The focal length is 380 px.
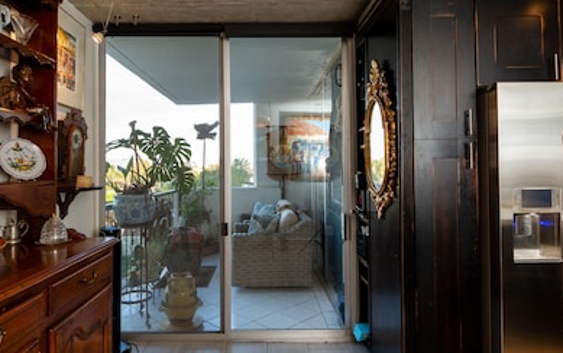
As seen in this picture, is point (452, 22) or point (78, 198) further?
point (78, 198)

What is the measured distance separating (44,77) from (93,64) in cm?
110

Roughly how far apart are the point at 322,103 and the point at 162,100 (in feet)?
4.68

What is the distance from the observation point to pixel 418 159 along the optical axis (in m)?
2.38

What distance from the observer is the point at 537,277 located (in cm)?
216

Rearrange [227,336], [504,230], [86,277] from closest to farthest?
1. [86,277]
2. [504,230]
3. [227,336]

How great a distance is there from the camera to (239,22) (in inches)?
124

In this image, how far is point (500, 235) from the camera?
2.16 m

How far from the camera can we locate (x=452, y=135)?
7.84 ft

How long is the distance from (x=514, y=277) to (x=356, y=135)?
1603mm

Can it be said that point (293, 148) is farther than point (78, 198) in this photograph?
Yes

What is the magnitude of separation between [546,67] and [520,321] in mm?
1538

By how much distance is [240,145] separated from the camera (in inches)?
132

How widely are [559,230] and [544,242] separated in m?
0.09

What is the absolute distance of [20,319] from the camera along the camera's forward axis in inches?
52.5

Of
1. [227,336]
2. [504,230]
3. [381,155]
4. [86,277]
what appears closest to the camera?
[86,277]

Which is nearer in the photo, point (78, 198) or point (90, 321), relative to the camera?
point (90, 321)

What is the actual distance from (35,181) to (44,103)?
45cm

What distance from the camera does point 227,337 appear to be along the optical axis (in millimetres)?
3203

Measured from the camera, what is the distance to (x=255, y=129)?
133 inches

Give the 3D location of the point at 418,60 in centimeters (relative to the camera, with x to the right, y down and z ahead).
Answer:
(83, -71, 237)

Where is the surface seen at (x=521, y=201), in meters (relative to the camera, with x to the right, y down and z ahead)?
(1.32, 0.14, 2.17)

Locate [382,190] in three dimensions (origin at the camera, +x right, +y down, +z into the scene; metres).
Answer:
(0.67, 0.09, 2.60)
